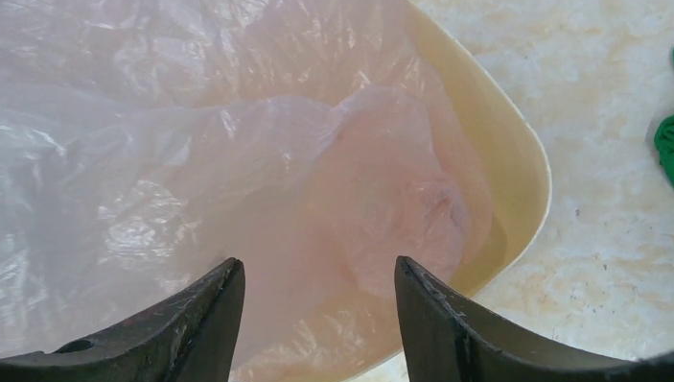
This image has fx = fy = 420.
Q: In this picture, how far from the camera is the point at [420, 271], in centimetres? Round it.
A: 12
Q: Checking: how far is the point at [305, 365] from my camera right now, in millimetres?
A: 210
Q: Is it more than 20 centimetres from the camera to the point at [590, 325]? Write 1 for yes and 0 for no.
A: 1
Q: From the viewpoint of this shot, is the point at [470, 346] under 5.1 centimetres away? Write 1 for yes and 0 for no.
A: 0
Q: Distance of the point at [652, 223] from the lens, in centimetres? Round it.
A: 38
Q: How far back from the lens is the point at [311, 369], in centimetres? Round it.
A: 21
